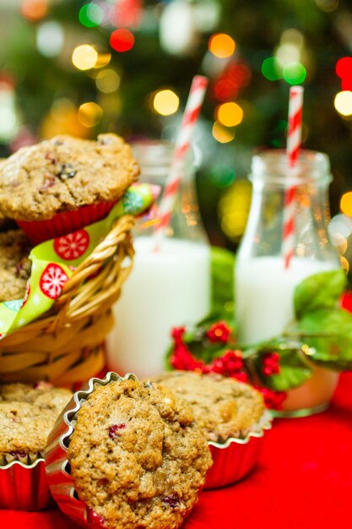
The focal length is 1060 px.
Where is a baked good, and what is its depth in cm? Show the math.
Location: (132, 456)
Edges: (69, 406), (191, 507)
Size in pixels = √((191 − 69)² + (507 − 406)²) = 158 px
True size ≈ 6.5 cm
Distance from the camera = focal length × true size / size in pixels = 1060 × 6.5 / 158 = 43.6 cm
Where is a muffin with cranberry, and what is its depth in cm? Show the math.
Location: (224, 420)
Edges: (195, 372), (250, 469)
Size in pixels = √((250 − 195)² + (469 − 372)²) = 112 px
True size ≈ 5.2 cm
Distance from the camera = focal length × true size / size in pixels = 1060 × 5.2 / 112 = 49.2 cm
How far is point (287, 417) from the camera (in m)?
0.568
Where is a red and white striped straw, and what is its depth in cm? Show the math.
Location: (292, 166)
Edges: (287, 267), (297, 86)
Size in pixels = √((297 − 287)² + (267 − 86)²) = 181 px
True size ≈ 9.7 cm
Distance from the camera = focal length × true size / size in pixels = 1060 × 9.7 / 181 = 56.8 cm
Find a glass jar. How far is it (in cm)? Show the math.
Location: (268, 259)
Edges: (284, 153), (289, 414)
Size in pixels = √((289 − 284)² + (414 − 153)²) = 261 px
True size ≈ 14.4 cm
Distance from the camera = focal length × true size / size in pixels = 1060 × 14.4 / 261 = 58.5 cm
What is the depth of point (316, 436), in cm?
54.2
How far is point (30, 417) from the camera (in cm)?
47.3
